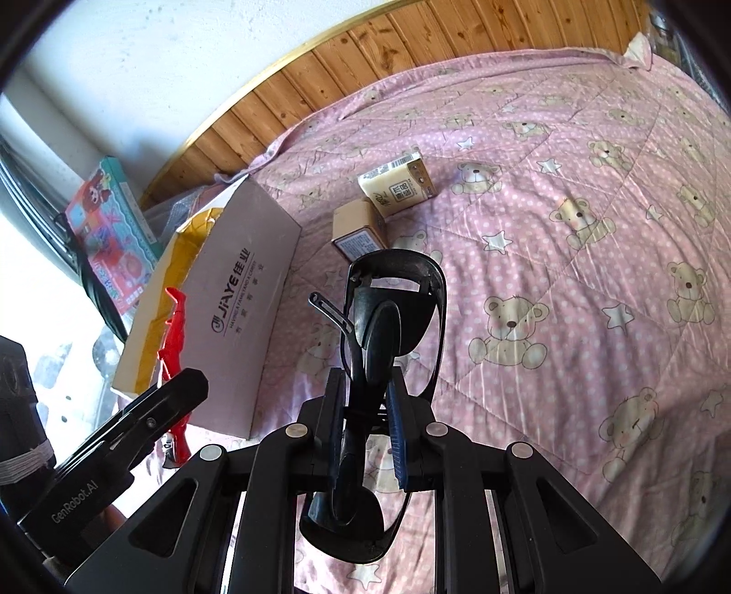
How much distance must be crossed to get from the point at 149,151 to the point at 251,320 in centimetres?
87.5

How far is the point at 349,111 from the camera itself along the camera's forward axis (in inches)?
21.61

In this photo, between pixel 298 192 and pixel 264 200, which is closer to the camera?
pixel 264 200

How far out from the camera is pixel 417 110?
445 millimetres

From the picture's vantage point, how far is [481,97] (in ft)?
1.21

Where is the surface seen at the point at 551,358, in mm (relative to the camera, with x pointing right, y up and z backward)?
(133, -39, -162)

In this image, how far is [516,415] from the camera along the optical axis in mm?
158

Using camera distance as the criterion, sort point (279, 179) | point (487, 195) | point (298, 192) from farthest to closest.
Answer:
point (279, 179)
point (298, 192)
point (487, 195)

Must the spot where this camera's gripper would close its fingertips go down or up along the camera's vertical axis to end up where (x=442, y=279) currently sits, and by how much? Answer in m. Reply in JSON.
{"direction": "up", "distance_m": 0.046}

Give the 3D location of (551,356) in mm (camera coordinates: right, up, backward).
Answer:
(133, -37, -163)

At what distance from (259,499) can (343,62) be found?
27.90 inches

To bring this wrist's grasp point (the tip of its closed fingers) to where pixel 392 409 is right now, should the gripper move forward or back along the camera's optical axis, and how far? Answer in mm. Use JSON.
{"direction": "back", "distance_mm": 37}

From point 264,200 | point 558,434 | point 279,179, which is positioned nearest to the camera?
point 558,434

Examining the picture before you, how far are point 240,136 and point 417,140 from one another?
21.41 inches

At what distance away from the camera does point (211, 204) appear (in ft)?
1.22

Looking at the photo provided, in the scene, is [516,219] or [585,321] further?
[516,219]

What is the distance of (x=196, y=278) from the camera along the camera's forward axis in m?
0.25

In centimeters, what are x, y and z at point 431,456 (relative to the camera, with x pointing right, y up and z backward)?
(2.0, -4.5, -7.1)

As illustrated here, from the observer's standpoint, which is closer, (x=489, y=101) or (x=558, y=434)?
(x=558, y=434)

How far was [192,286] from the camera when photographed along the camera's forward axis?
0.791ft

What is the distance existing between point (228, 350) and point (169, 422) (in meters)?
0.17

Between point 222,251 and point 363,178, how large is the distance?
176mm

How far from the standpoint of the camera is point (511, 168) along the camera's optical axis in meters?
0.26

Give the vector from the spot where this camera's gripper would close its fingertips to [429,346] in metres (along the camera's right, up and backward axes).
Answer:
(0.053, 0.002, -0.090)

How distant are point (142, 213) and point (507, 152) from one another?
1023 millimetres

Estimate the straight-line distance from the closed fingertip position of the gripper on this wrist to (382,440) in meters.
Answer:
0.10

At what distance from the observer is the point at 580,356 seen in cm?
15.0
